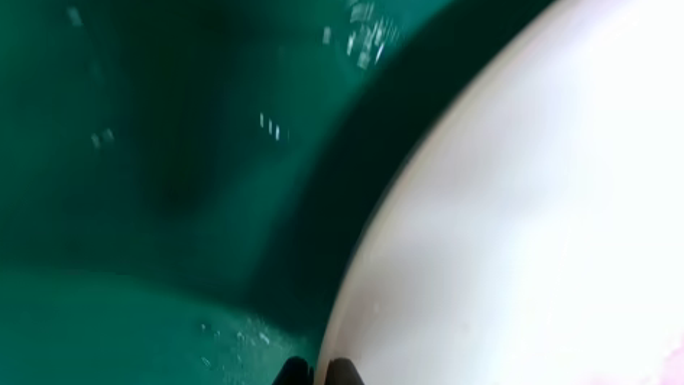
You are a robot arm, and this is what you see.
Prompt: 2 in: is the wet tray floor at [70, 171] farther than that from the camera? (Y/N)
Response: Y

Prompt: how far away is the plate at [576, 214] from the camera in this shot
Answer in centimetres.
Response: 10.4 cm

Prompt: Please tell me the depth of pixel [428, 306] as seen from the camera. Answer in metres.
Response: 0.103 m

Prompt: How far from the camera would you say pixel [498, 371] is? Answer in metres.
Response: 0.113 m

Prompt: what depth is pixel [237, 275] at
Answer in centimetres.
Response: 9.7 cm

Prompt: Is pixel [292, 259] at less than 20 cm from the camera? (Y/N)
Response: Y

